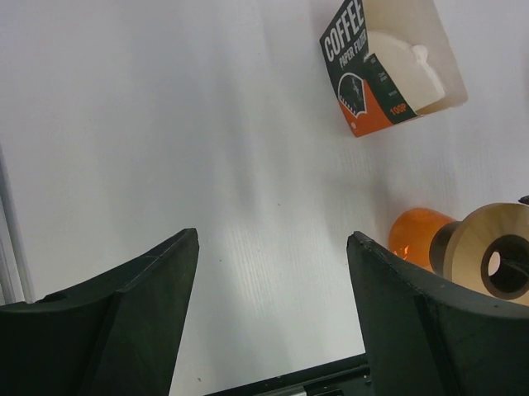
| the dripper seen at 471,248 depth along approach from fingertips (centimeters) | 7.2 |
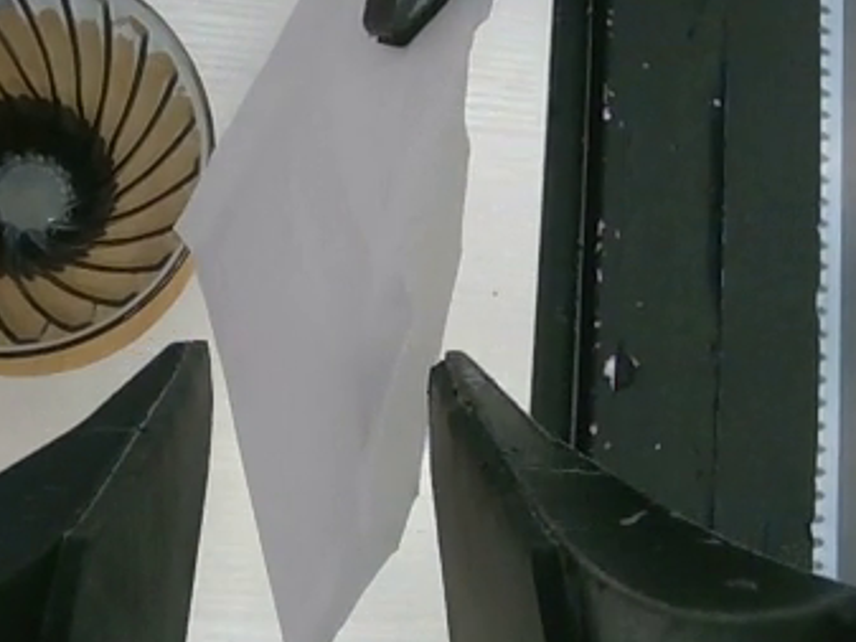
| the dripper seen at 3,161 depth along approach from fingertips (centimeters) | 15.4 |
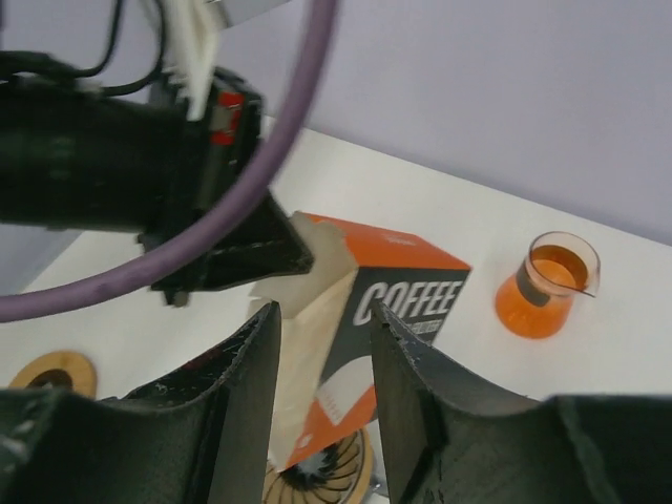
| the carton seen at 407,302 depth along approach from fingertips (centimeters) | 6.1 |
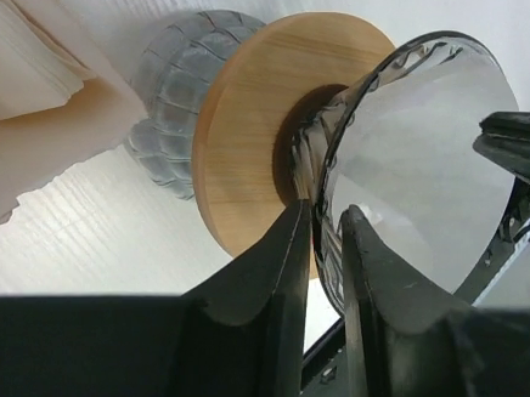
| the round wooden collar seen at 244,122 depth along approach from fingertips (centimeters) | 4.1 |
